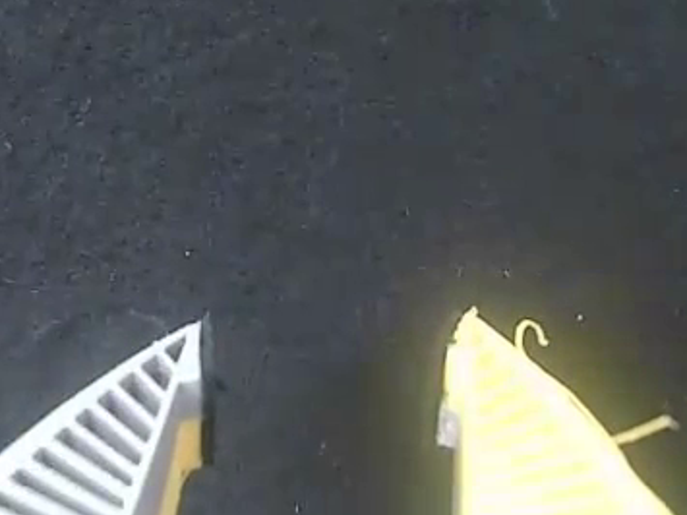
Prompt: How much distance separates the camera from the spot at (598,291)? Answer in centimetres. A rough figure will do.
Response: That's 21 centimetres.

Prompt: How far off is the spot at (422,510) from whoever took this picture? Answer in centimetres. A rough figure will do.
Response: Estimated at 18 centimetres.

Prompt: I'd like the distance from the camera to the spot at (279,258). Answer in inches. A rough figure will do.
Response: Depth: 8 inches.

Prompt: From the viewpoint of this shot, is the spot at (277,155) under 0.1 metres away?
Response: no

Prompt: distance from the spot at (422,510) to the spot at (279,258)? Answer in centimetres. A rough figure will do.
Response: I get 6 centimetres.

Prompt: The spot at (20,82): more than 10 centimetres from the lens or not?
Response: yes

